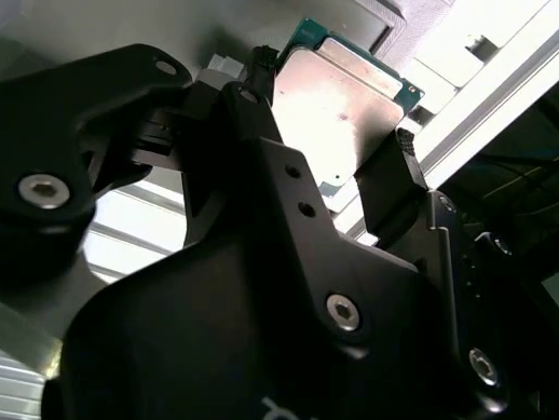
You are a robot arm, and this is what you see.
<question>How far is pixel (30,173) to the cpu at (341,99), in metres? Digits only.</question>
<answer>0.102</answer>
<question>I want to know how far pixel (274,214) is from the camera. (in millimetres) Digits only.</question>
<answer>81</answer>
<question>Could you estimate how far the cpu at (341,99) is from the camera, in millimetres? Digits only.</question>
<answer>145</answer>
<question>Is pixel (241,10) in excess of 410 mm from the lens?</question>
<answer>Nope.</answer>
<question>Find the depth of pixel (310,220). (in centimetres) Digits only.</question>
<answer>8.3</answer>
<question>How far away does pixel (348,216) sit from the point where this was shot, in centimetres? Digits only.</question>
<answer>26.1</answer>
